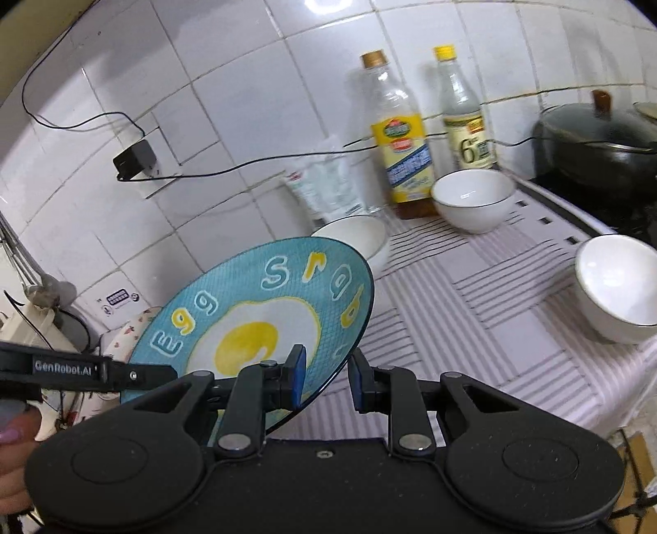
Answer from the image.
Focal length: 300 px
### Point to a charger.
(134,158)

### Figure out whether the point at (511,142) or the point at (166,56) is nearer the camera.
The point at (166,56).

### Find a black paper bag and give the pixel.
Black paper bag not visible.

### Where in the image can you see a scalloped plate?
Not found.

